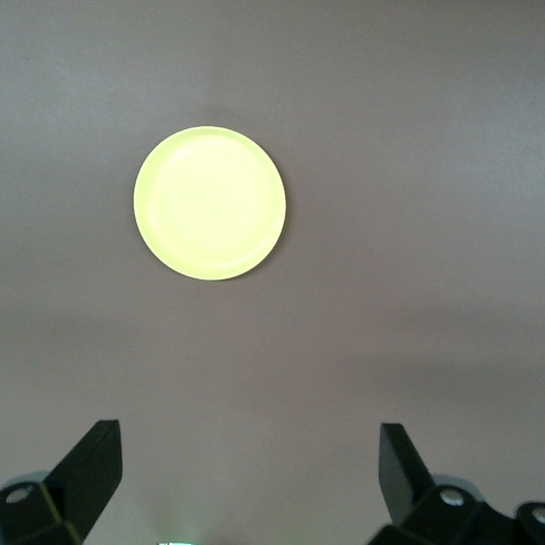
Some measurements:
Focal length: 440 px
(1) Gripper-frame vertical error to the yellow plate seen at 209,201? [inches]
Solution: 4.1 inches up
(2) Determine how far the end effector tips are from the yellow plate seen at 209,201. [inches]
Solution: 16.4 inches
